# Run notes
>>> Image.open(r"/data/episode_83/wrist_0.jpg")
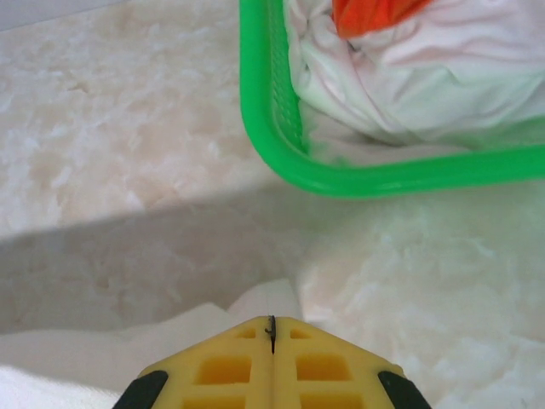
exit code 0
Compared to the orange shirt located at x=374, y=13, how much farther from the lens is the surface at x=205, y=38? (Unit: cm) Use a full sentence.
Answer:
The surface at x=205, y=38 is farther from the camera than the orange shirt located at x=374, y=13 by 16.9 cm.
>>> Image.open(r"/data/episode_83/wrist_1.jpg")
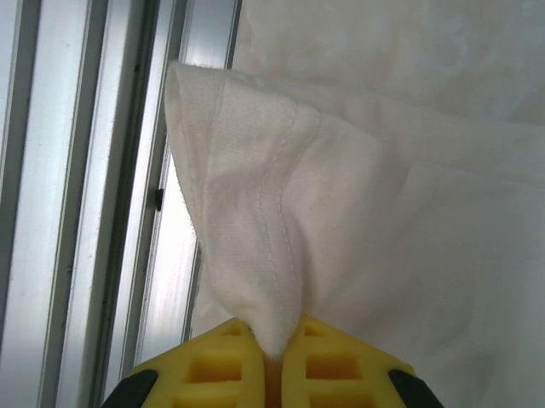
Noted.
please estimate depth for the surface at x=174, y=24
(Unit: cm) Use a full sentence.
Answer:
The estimated depth of the surface at x=174, y=24 from the camera is 14.5 cm.
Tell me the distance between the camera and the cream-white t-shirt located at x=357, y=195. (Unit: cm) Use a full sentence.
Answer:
The picture puts the cream-white t-shirt located at x=357, y=195 at a depth of 13.8 cm.
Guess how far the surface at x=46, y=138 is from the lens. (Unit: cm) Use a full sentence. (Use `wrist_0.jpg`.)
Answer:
From where the picture was taken, the surface at x=46, y=138 is about 34.8 cm away.
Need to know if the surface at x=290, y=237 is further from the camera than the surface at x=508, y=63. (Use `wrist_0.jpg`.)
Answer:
Yes.
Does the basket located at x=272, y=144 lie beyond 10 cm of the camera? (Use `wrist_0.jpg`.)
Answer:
Yes.
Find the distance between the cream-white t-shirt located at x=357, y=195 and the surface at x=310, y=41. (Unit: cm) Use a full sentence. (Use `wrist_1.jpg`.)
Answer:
The distance from the cream-white t-shirt located at x=357, y=195 to the surface at x=310, y=41 is 7.0 cm.
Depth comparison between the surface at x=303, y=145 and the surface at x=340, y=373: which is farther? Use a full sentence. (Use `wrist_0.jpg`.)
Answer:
For the surface at x=303, y=145 versus the surface at x=340, y=373, the deeper object is the surface at x=303, y=145.
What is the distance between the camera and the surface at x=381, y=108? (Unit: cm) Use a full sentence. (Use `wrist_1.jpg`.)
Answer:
The z-distance from the camera to the surface at x=381, y=108 is 14.3 cm.
